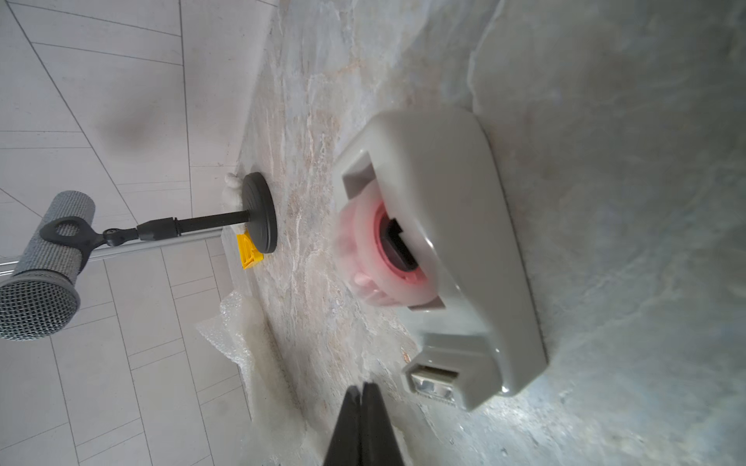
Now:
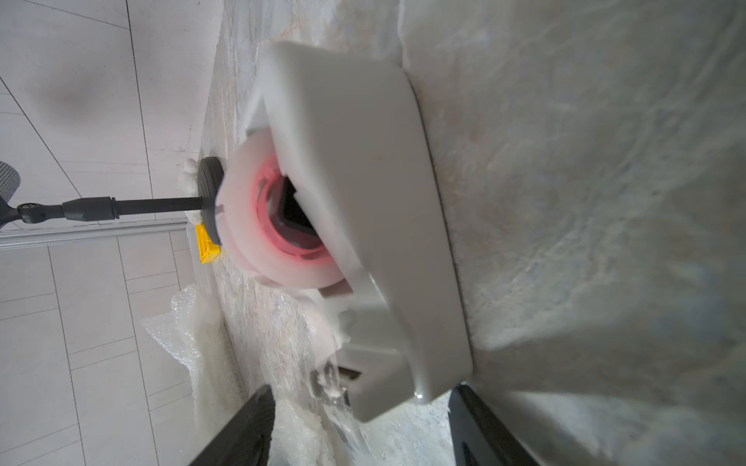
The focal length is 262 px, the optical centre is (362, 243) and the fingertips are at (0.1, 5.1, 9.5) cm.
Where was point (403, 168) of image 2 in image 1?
[483, 203]
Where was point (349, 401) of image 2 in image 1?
[451, 396]
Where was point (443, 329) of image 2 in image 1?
[522, 334]
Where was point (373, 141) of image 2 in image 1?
[459, 184]
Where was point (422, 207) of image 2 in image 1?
[500, 234]
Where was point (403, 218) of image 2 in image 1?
[486, 246]
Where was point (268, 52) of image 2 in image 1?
[370, 118]
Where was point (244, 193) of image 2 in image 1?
[366, 233]
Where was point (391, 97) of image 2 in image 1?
[468, 143]
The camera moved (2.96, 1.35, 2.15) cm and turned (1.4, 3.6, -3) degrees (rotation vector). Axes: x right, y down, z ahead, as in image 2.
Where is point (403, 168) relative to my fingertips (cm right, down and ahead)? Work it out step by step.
Match in image 1: (483, 203)
Lens distortion: small
With the camera's turn undone = (483, 203) rotated by (-1.4, -3.6, 3) degrees = (465, 216)
Disparity in x = 465 - 403 = 62 px
Pixels from centre = 465 - 362 = 103 px
Depth = (focal length * move right - pixels from centre * move ahead) / disparity = (262 * 2.96 - 103 * 2.15) / 62 = (775.52 - 221.45) / 62 = 554.07 / 62 = 8.9 cm
Right of the camera: about 1.4 cm
Down from the camera: about -2.4 cm
From the fingertips = (right, down, depth) - fingertips = (1.4, -2.4, 8.9) - (0.1, 5.1, 9.5) = (1.3, -7.5, -0.6) cm
Between the fingers? no
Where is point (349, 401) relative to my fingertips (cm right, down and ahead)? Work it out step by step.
Match in image 1: (451, 396)
Lens distortion: small
With the camera's turn undone = (451, 396) rotated by (-1.4, -3.6, 3) degrees = (426, 406)
Disparity in x = 426 - 349 = 77 px
Pixels from centre = 426 - 362 = 64 px
Depth = (focal length * move right - pixels from centre * move ahead) / disparity = (262 * 2.96 - 64 * 2.15) / 77 = (775.52 - 137.6) / 77 = 637.92 / 77 = 8.3 cm
Right of the camera: about -0.4 cm
Down from the camera: about 4.7 cm
From the fingertips = (right, down, depth) - fingertips = (-0.4, 4.7, 8.3) - (0.1, 5.1, 9.5) = (-0.5, -0.4, -1.2) cm
Between the fingers? yes
